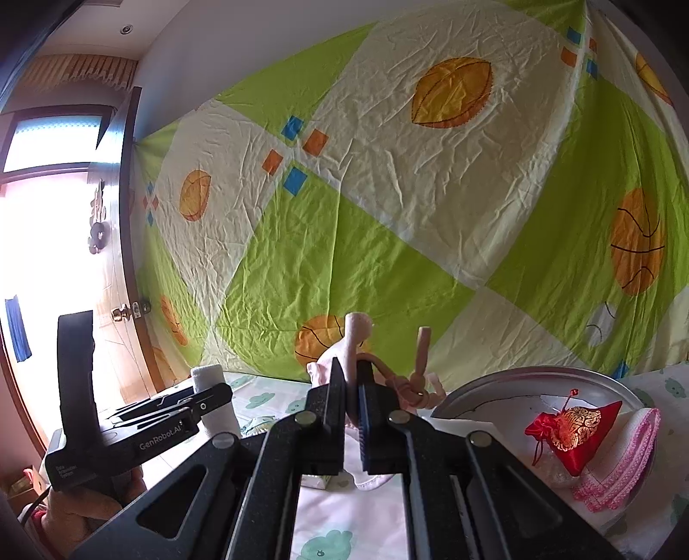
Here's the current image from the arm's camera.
extra camera distance the door @ (125, 310) compared to pixel (541, 407):
42 cm
extra camera distance pixel (391, 357) compared to pixel (342, 383):
32 cm
extra camera distance pixel (149, 368) compared to pixel (169, 139):
19 cm
